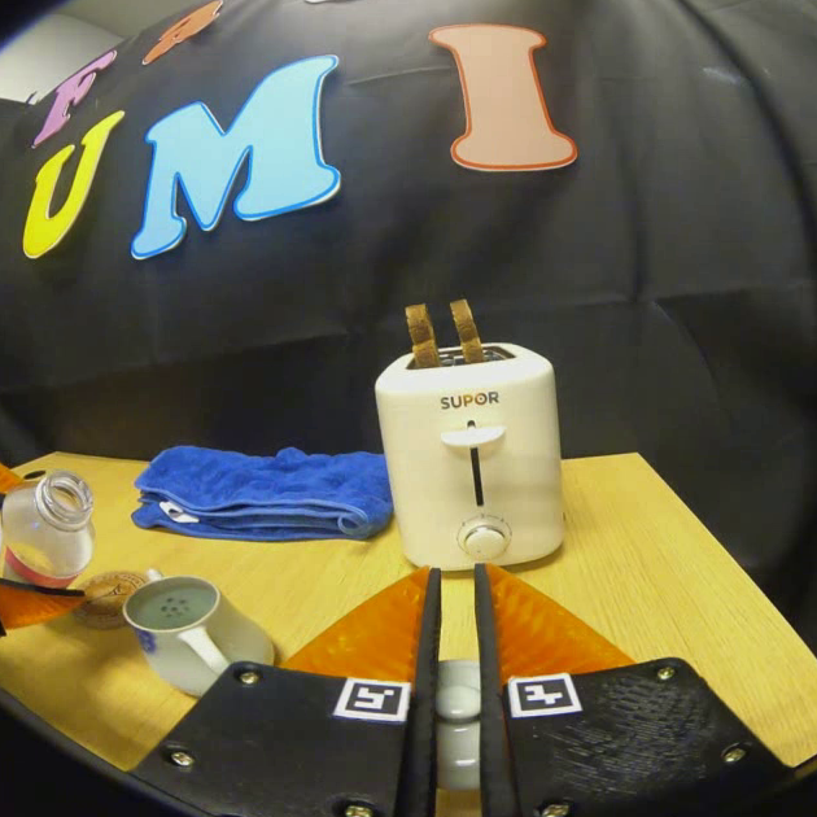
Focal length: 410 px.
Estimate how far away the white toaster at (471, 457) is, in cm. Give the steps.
Physical size ≈ 11.4 cm
Endpoints: (386, 467), (559, 447)
Size in the image = √((559 - 386)² + (467 - 447)²) = 174 px
Depth = focal length · physical size / size in the image = 410 · 11.4 / 174 = 26.9 cm
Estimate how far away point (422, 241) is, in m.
0.45
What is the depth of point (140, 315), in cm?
47.6
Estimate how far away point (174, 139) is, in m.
0.42
